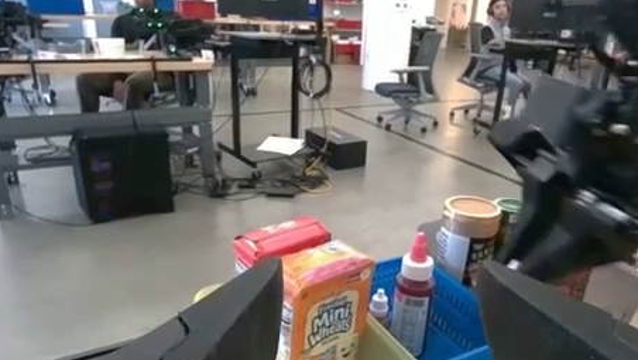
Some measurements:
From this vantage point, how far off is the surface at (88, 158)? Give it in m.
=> 2.41 m
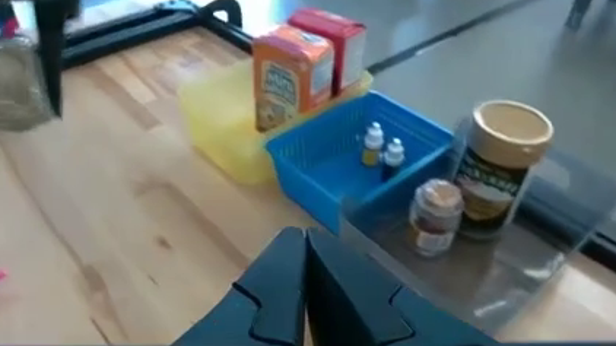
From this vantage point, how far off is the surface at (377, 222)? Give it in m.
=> 0.43 m
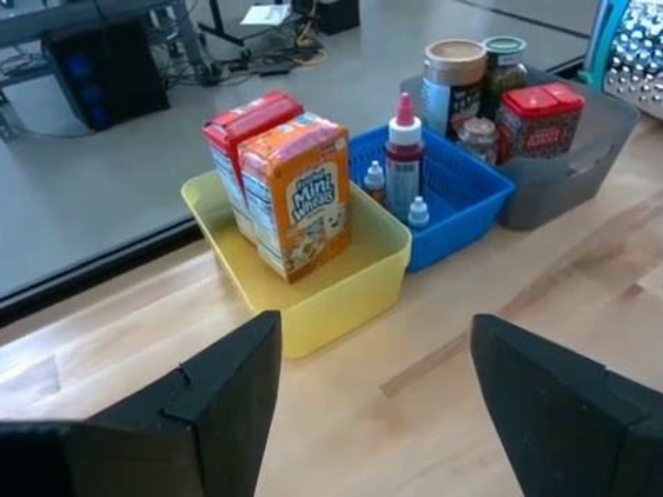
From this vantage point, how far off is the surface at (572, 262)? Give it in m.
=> 0.38 m
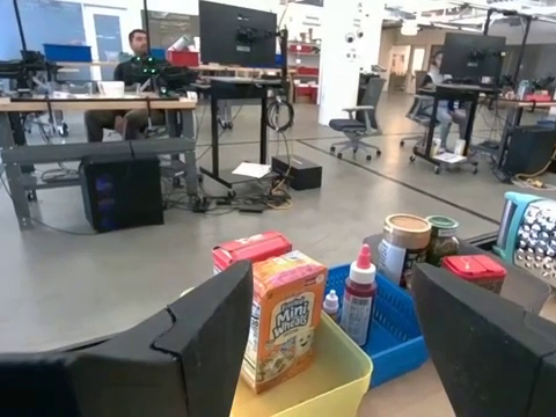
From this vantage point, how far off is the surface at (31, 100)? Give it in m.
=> 2.38 m
